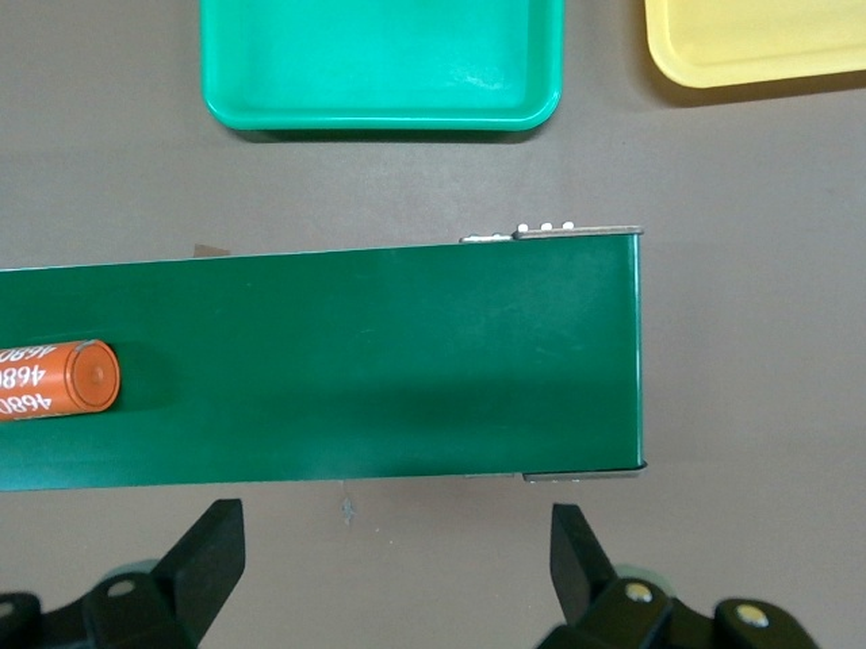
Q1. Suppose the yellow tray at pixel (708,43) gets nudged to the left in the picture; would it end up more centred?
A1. Yes

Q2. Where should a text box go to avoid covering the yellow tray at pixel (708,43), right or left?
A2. Left

